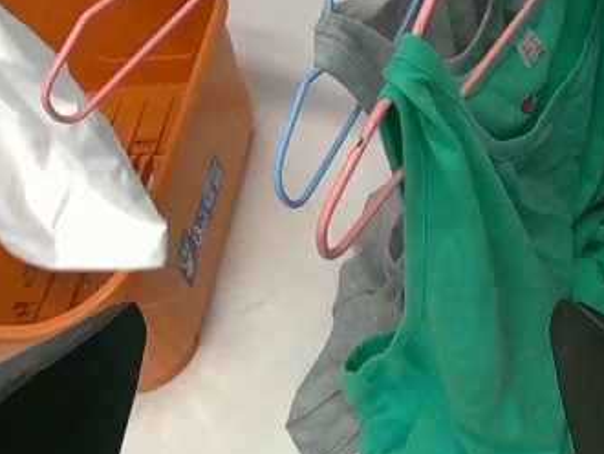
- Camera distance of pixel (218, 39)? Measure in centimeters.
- 60.9 centimeters
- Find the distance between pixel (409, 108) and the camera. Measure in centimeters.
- 26.2 centimeters
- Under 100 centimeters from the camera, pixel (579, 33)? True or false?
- true
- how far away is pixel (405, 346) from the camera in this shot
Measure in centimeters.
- 43.2 centimeters
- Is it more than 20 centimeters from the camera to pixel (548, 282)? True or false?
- true
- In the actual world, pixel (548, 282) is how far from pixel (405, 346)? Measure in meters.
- 0.097 meters
